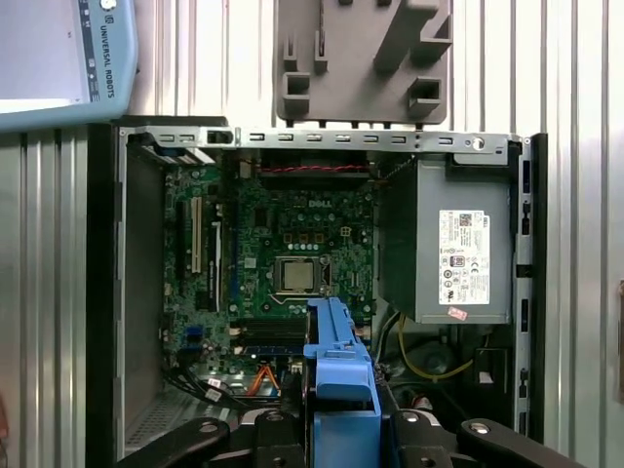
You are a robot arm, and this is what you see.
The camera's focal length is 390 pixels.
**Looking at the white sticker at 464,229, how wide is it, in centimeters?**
4.2 cm

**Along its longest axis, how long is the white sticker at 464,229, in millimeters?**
76 mm

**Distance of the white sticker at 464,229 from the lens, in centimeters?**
31.6 cm

